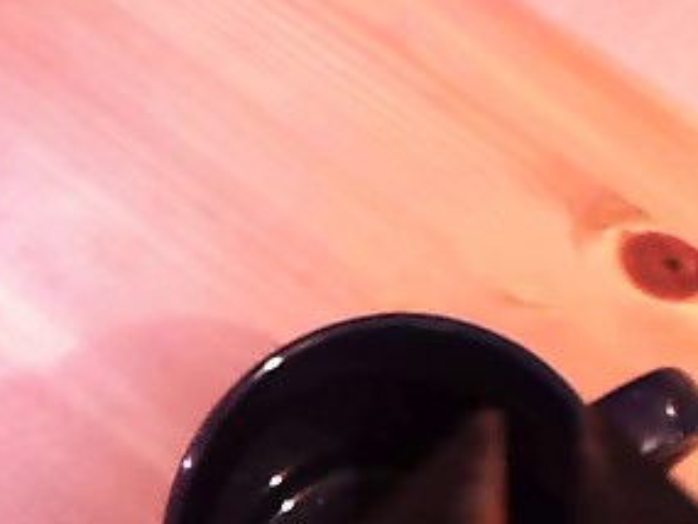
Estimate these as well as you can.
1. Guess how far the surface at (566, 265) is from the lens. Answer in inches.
12.5
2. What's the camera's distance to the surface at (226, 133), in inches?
13.0
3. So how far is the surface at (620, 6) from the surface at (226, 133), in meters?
1.052
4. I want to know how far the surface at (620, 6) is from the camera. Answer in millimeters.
1280
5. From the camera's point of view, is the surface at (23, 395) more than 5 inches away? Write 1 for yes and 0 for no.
1
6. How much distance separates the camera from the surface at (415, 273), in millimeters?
314
